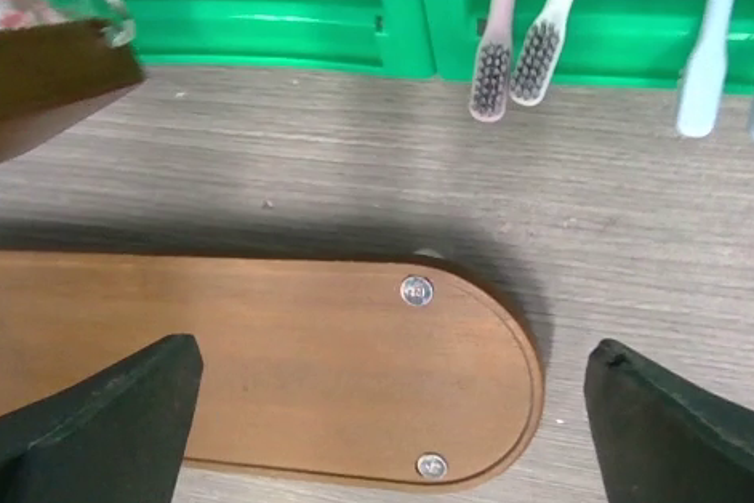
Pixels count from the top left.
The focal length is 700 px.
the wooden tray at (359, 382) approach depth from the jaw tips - 2.2 in
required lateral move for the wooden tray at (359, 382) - Left
